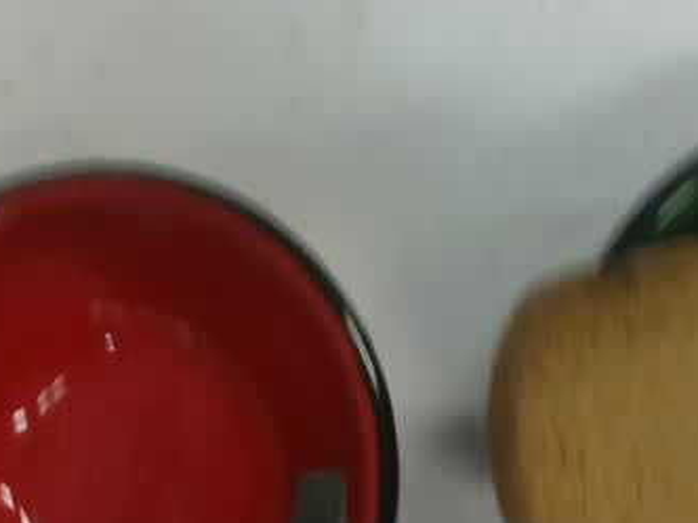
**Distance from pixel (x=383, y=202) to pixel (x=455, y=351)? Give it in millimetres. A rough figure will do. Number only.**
48

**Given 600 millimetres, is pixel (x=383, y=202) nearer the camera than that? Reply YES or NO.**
YES

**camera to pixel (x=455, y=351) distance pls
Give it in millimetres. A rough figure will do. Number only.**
356

